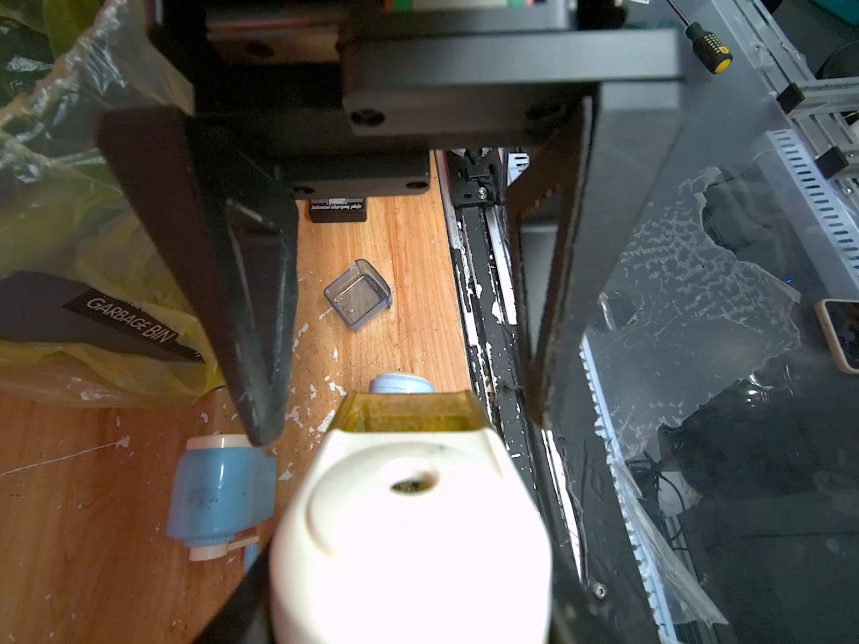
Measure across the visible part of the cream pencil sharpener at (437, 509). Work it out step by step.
True span ≈ 4.4 cm
Edge pixels: (288, 509), (536, 509)
Apparent span = 536 - 288 = 248 px
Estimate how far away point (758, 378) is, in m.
0.375
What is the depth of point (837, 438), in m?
0.355
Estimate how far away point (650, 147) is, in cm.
6.6
